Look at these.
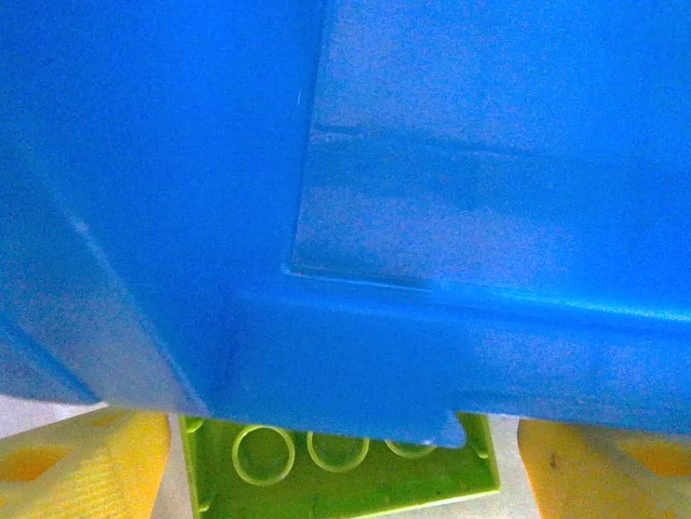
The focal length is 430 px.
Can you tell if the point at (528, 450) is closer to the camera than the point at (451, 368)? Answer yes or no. no
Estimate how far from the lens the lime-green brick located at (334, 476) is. Roughly 9.7 centimetres.
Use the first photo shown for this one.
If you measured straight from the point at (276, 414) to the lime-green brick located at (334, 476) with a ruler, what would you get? approx 5.1 centimetres
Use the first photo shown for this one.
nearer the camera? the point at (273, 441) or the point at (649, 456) The point at (649, 456) is closer to the camera.
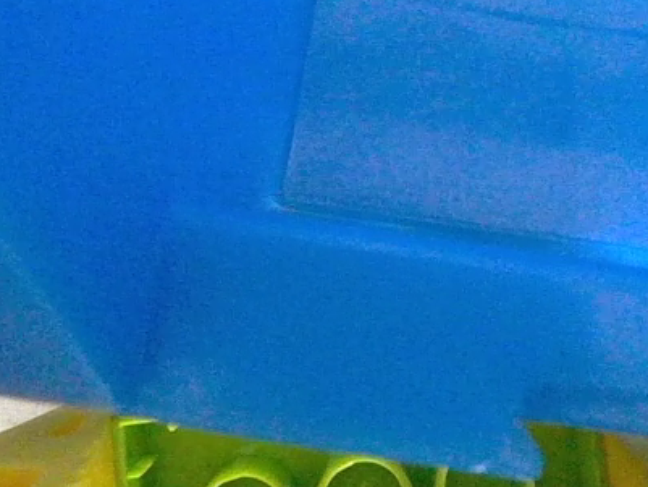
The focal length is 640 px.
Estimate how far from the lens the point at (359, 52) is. Roughly 9.8 centimetres from the viewpoint.
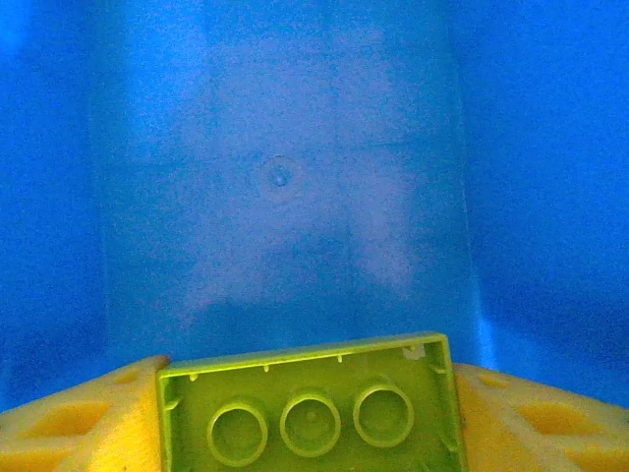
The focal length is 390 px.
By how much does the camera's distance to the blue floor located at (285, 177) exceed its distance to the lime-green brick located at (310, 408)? About 4.6 centimetres.
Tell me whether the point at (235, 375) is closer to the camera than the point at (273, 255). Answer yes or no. yes
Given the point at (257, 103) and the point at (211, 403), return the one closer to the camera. The point at (211, 403).
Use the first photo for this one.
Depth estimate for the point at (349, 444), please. Roughly 9.7 centimetres.
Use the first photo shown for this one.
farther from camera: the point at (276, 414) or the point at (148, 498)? The point at (148, 498) sits farther back.
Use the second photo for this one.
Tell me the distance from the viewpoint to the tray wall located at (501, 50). The camera is 9.7 centimetres from the tray wall located at (501, 50).
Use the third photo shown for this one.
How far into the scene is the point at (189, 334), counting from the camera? Its depth is about 12.4 centimetres.
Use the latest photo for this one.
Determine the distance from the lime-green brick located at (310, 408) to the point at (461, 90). Around 10.7 centimetres, point to point.
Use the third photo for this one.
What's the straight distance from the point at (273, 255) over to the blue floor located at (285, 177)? ~2.6 centimetres
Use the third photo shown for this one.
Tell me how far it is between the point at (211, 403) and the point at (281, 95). About 9.6 centimetres apart.
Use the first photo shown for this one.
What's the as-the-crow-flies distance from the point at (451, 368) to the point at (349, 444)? Approximately 5.4 centimetres.
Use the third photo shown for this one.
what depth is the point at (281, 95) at The camera is 12.9 centimetres from the point at (281, 95).
